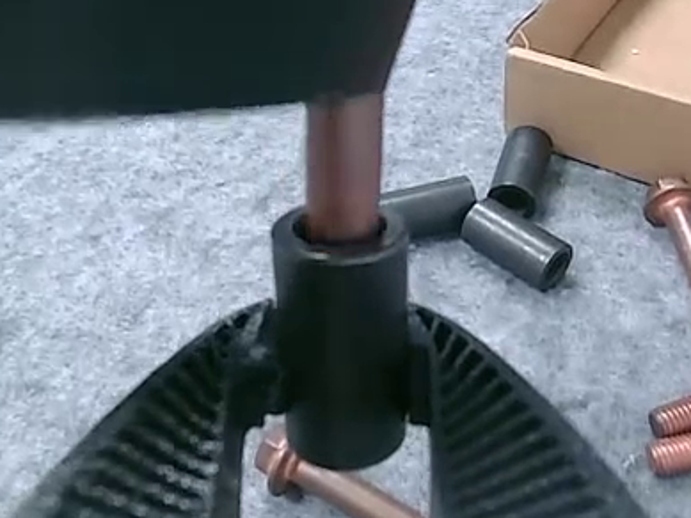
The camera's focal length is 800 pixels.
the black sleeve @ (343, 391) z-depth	121 mm.
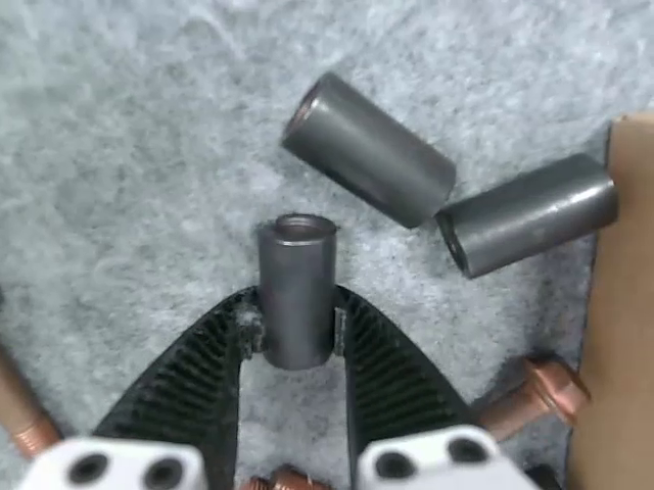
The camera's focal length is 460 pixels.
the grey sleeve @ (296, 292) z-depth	113 mm.
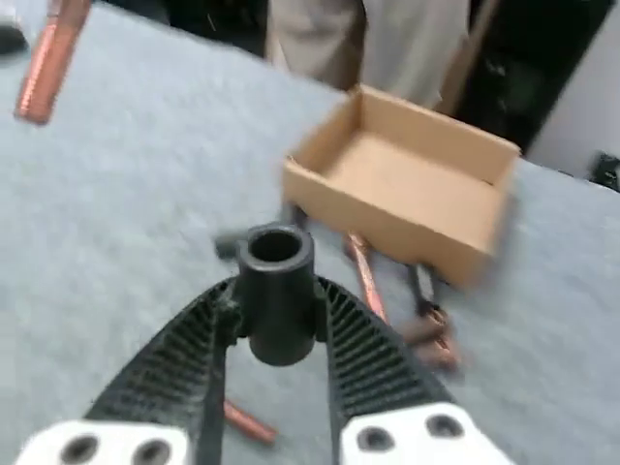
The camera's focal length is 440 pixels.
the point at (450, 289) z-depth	305 mm.
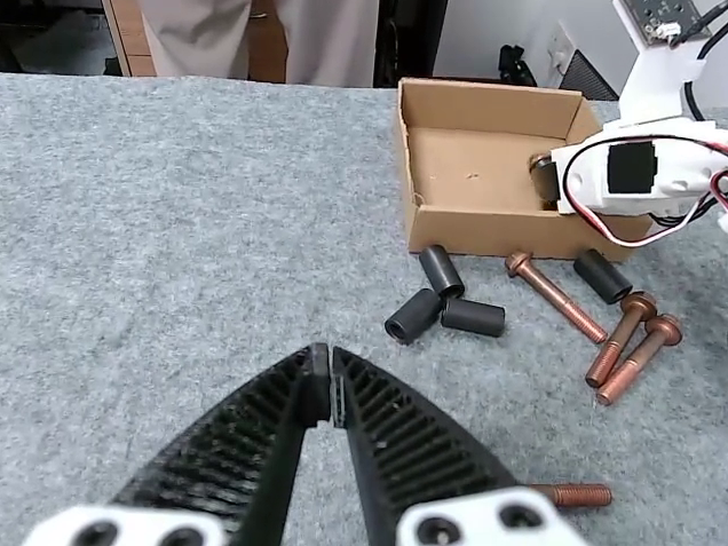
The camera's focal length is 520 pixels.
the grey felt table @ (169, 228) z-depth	346 mm.
